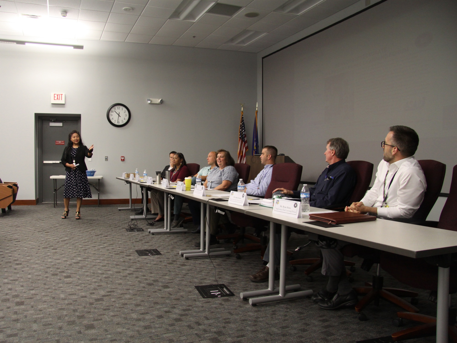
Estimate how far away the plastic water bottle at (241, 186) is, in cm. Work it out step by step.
Endpoints: (241, 178), (240, 192)
True span ≈ 12.5 cm
Span in the image = sqrt((241 - 240)^2 + (192 - 178)^2) = 14 px
Focal length ≈ 360 px
Depth = focal length * true span / span in the image = 360 * 12.5 / 14 = 321.4 cm
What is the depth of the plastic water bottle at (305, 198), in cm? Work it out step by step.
Endpoints: (304, 184), (305, 212)
True span ≈ 19.1 cm
Span in the image = sqrt((305 - 304)^2 + (212 - 184)^2) = 28 px
Depth = focal length * true span / span in the image = 360 * 19.1 / 28 = 245.6 cm
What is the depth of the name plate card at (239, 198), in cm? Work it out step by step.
Endpoints: (228, 201), (248, 203)
True span ≈ 16.8 cm
Span in the image = sqrt((248 - 228)^2 + (203 - 201)^2) = 20 px
Depth = focal length * true span / span in the image = 360 * 16.8 / 20 = 302.4 cm
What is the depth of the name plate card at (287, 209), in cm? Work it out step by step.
Endpoints: (272, 206), (301, 210)
True span ≈ 18.2 cm
Span in the image = sqrt((301 - 272)^2 + (210 - 206)^2) = 29 px
Depth = focal length * true span / span in the image = 360 * 18.2 / 29 = 225.9 cm
